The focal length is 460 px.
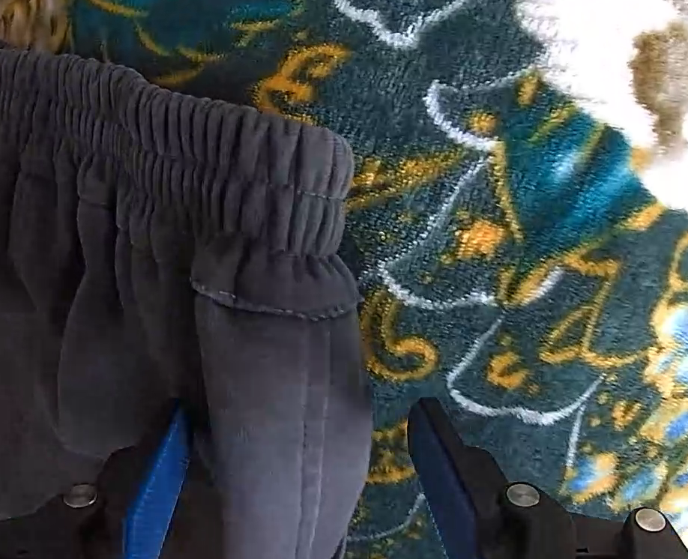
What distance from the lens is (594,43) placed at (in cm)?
9.8

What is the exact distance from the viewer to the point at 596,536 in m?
0.068

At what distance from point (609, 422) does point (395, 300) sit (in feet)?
0.256

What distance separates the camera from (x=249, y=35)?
12.7 centimetres

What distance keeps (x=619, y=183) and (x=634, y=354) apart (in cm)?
4.8

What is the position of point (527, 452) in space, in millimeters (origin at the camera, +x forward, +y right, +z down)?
(130, 59, 53)

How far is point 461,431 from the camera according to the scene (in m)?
0.136

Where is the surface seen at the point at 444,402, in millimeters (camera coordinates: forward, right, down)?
(136, 31, 37)

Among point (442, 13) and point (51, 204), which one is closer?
point (442, 13)

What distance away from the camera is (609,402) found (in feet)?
0.389

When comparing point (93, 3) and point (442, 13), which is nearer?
point (442, 13)

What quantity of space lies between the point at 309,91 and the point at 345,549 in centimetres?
16.1

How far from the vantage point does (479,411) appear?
13.3cm

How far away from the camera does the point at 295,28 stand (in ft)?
0.402

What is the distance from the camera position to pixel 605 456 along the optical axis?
12.2 centimetres
